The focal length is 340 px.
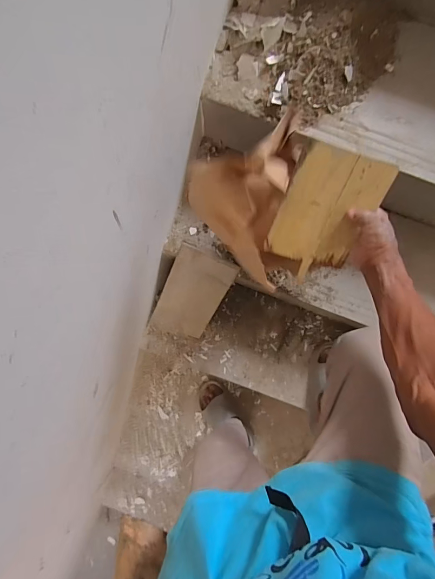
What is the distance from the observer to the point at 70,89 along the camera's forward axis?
0.288m

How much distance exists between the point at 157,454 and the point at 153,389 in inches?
12.94

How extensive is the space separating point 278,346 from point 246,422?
340 millimetres

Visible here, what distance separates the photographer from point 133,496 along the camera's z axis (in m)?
1.424

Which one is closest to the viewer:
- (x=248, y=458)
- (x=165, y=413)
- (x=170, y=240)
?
(x=248, y=458)

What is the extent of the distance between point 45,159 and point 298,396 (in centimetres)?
90.2

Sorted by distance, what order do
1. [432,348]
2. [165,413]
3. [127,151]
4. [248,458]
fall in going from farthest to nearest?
[165,413], [248,458], [127,151], [432,348]

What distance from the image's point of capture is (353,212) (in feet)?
1.772

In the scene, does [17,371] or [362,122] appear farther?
[362,122]

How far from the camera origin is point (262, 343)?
39.18 inches

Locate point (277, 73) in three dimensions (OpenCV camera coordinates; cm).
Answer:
(10.7, -38.6, 65.8)

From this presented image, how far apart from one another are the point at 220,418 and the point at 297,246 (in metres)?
0.723

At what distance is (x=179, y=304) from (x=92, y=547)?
1447 mm

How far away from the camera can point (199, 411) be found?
1132mm

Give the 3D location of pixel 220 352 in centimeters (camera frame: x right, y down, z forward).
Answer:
(0.8, 18.9, 98.8)

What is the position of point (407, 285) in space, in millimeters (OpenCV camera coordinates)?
(263, -3, 482)

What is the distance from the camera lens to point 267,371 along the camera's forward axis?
98.7 cm

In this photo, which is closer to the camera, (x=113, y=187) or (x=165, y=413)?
(x=113, y=187)

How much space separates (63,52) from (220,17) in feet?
1.597

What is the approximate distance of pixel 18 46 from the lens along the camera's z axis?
22.3 cm

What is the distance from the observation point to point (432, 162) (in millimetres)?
676

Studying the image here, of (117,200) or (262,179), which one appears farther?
(262,179)

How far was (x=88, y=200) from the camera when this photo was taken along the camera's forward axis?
1.272ft
